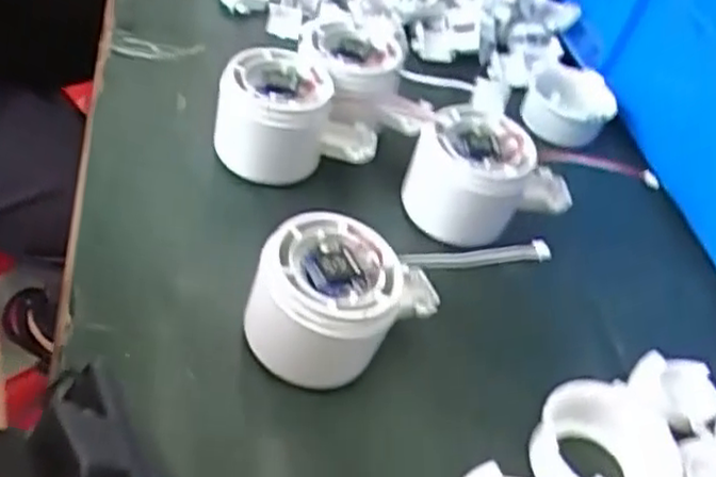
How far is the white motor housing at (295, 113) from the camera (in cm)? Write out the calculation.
Opposite edges: (213, 134), (375, 135)
Actual span ≈ 8.7 cm
Span in pixels = √((375 − 213)² + (135 − 134)²) = 162 px
Focal length ≈ 750 px
Distance = focal length × actual span / span in pixels = 750 × 8.7 / 162 = 40.3 cm
